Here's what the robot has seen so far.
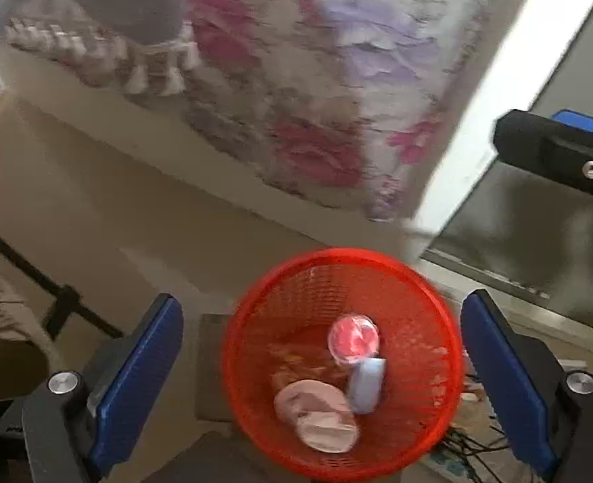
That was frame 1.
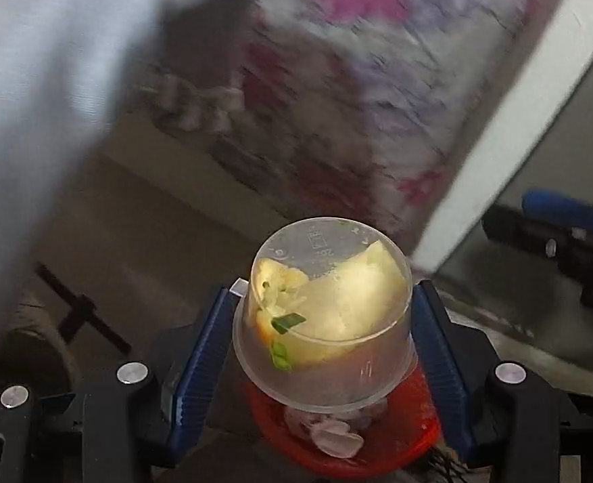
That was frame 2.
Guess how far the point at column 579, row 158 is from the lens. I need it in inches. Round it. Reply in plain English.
Roughly 15 inches from the viewpoint.
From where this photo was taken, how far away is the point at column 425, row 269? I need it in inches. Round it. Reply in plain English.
Roughly 27 inches.
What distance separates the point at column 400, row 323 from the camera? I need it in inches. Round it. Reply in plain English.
I'd say 4 inches.
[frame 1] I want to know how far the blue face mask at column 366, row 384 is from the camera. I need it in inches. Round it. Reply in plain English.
About 19 inches.
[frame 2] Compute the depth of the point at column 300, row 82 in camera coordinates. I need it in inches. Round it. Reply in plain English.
It's 16 inches away.
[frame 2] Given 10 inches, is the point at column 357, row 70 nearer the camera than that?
no
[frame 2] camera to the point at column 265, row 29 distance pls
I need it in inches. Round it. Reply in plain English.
The point at column 265, row 29 sits about 15 inches away.
